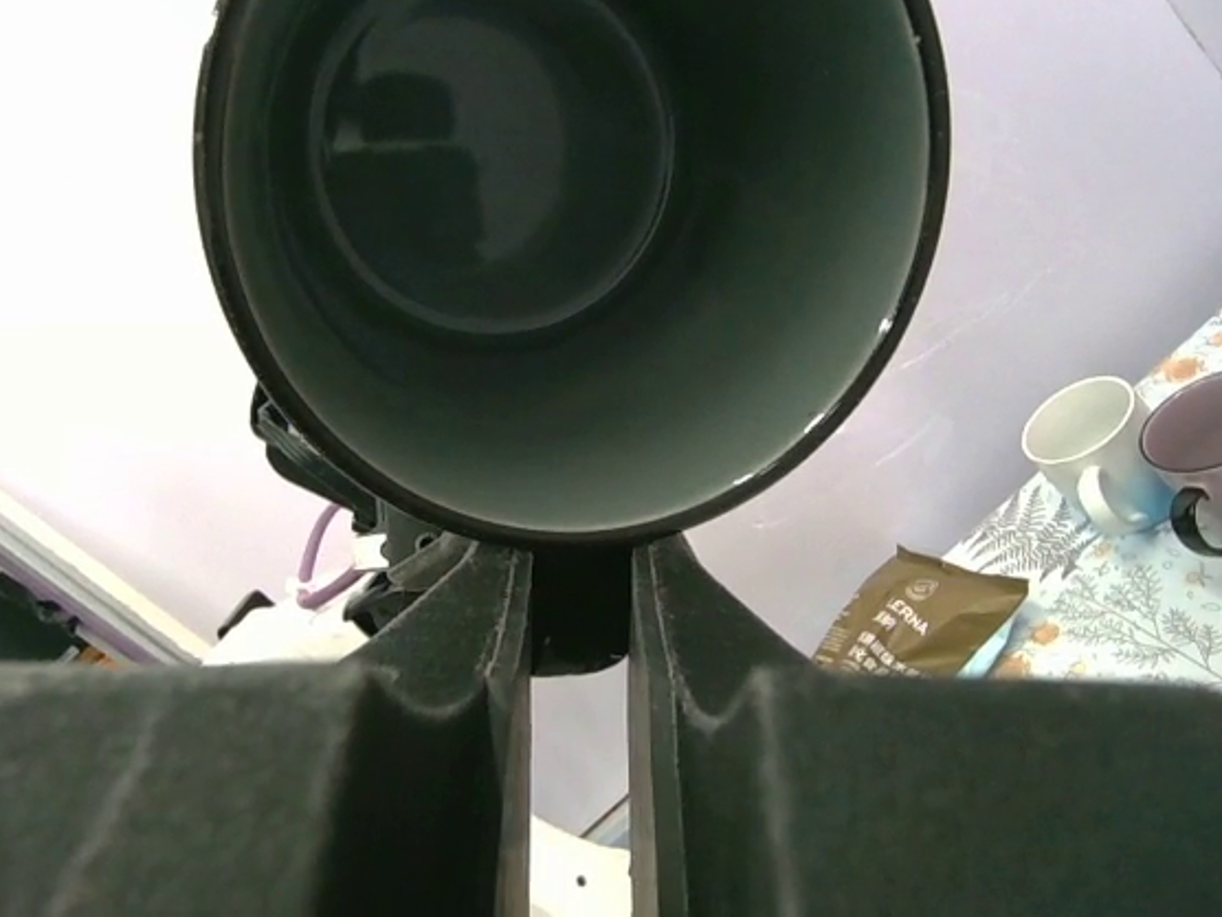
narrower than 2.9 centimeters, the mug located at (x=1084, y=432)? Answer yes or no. no
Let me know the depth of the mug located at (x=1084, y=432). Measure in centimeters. About 66.5 centimeters.
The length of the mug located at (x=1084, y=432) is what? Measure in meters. Roughly 0.119 meters at its longest.
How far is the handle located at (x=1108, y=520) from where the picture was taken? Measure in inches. Roughly 23.4 inches.
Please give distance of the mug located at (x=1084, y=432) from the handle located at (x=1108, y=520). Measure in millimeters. It's about 94 millimeters.
